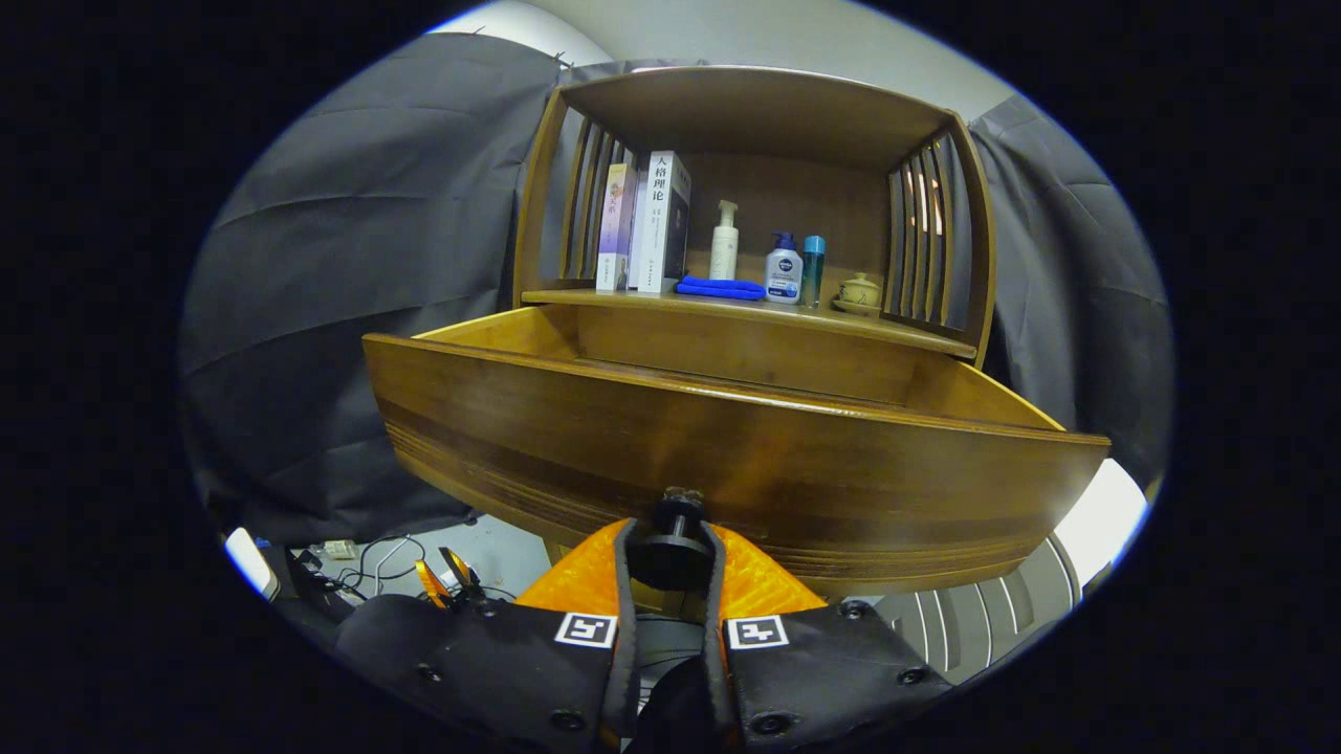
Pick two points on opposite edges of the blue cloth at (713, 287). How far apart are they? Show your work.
Physical size: about 13.4 cm
Edges: (677, 284), (764, 292)
Apparent size = sqrt((764 - 677)^2 + (292 - 284)^2) = 87 px
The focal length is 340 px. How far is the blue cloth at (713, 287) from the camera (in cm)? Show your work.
Depth = focal length * physical size / apparent size = 340 * 13.4 / 87 = 52.4 cm
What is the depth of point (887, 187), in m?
0.478
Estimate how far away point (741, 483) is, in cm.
15.3
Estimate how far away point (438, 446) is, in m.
0.195
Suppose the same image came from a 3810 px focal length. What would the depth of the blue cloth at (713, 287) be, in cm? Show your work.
Depth = focal length * physical size / apparent size = 3810 * 13.4 / 87 = 586.8 cm
